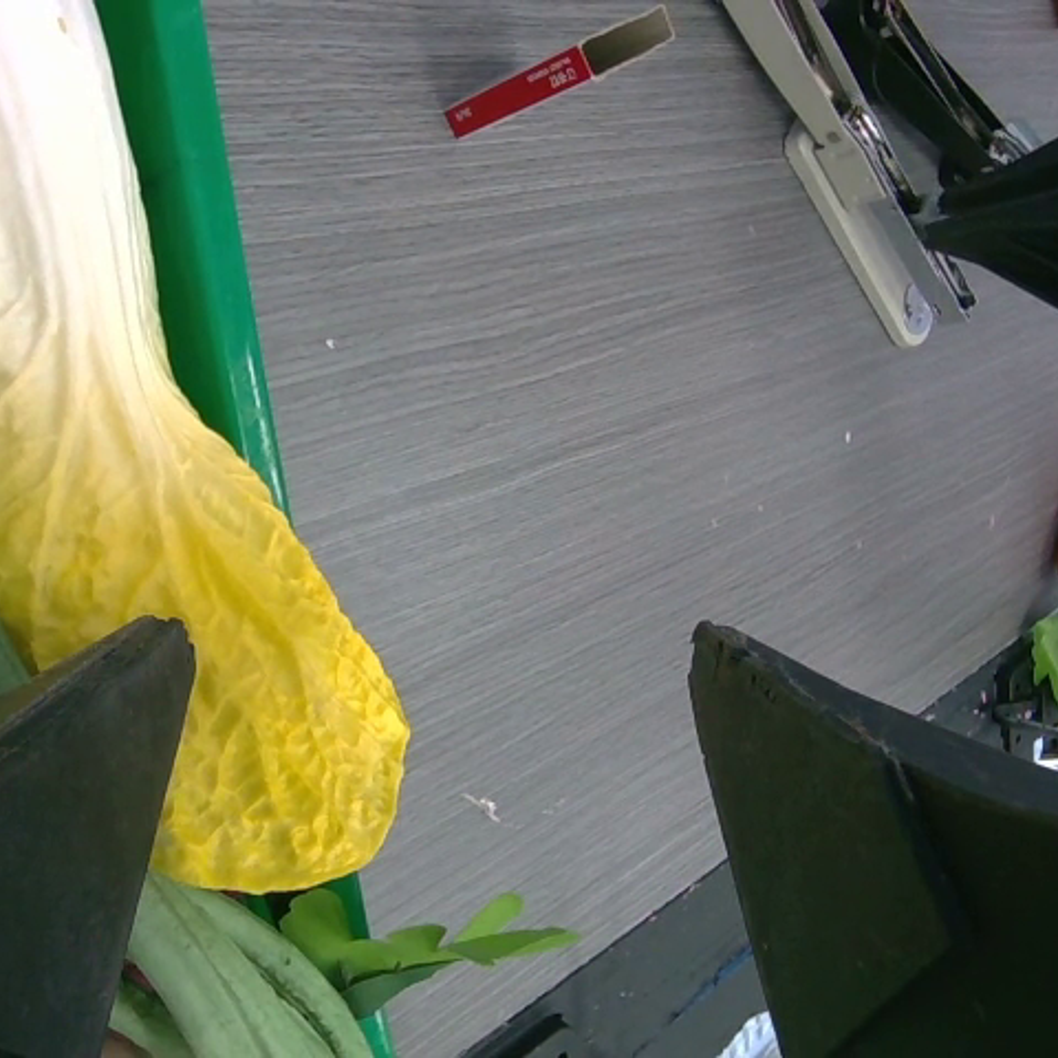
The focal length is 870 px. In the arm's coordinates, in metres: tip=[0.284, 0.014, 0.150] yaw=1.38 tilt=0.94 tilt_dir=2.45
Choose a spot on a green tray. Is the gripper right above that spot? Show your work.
Green tray: pixel (157, 42)
Where the gripper would land: (332, 605)
Error right in the picture: about -0.025 m
Error up in the picture: about 0.120 m
Picture right, in the arm's axes = (cos(yaw), sin(yaw)) = (cos(1.38), sin(1.38)) = (0.190, 0.982)
Picture up, in the arm's axes = (-sin(yaw), cos(yaw)) = (-0.982, 0.190)
Move = error right * picture right + error up * picture up = -0.025 * (0.190, 0.982) + 0.120 * (-0.982, 0.190) = (-0.123, -0.002) m
Target = tip + move = (0.284, 0.014) + (-0.123, -0.002) = (0.161, 0.012) m
Distance to move = sqrt((-0.123)^2 + (-0.002)^2) = 0.123 m
Lined up (within 0.02 m)? 0.123 >= 0.02, so no
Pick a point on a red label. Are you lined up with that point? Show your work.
Red label: pixel (565, 71)
Where the gripper would land: (332, 605)
Error right in the picture: about 0.093 m
Error up in the picture: about 0.143 m
Picture right, in the arm's axes = (cos(yaw), sin(yaw)) = (cos(1.38), sin(1.38)) = (0.190, 0.982)
Picture up, in the arm's axes = (-sin(yaw), cos(yaw)) = (-0.982, 0.190)
Move = error right * picture right + error up * picture up = 0.093 * (0.190, 0.982) + 0.143 * (-0.982, 0.190) = (-0.123, 0.118) m
Target = tip + move = (0.284, 0.014) + (-0.123, 0.118) = (0.161, 0.132) m
Distance to move = sqrt((-0.123)^2 + 0.118^2) = 0.170 m
Lined up (within 0.02 m)? 0.170 >= 0.02, so no
